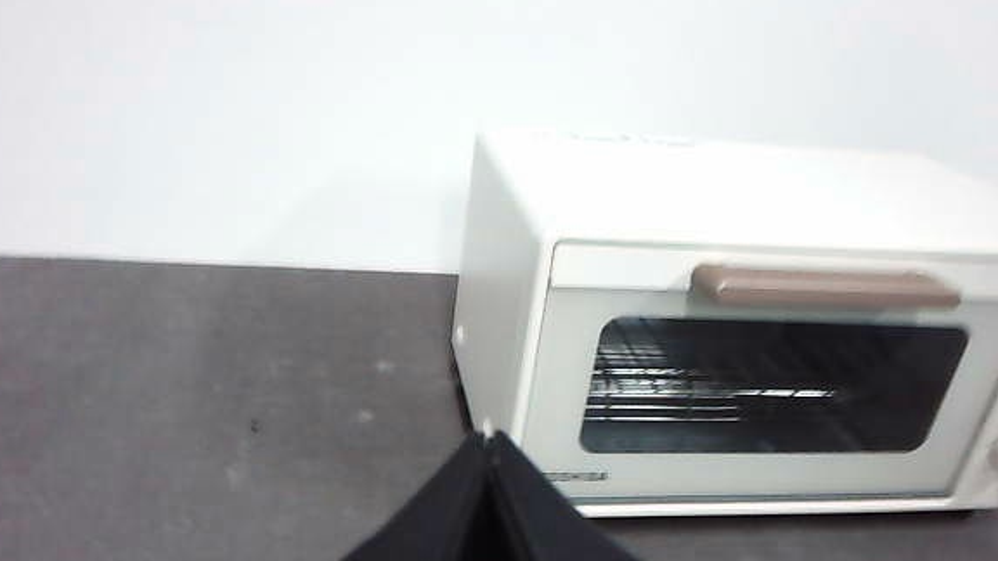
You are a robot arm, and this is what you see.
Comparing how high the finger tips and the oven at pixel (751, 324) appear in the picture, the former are lower.
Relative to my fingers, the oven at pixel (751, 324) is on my right.
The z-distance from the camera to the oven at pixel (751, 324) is 42.6 cm.
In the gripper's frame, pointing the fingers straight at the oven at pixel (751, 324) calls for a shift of 14.2 cm right and 9.1 cm down.
